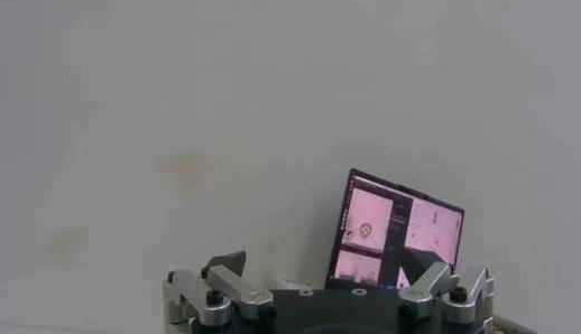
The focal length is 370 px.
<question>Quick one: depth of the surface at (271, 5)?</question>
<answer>795 millimetres</answer>
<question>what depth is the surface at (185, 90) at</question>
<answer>734 millimetres</answer>
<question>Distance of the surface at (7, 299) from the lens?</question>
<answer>634 millimetres</answer>
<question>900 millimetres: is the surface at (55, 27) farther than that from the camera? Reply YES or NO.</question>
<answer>NO</answer>
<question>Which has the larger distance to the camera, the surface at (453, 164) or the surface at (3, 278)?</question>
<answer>the surface at (453, 164)</answer>
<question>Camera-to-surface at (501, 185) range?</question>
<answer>1018 millimetres</answer>
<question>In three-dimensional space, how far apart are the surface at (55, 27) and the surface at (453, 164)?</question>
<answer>920 millimetres</answer>
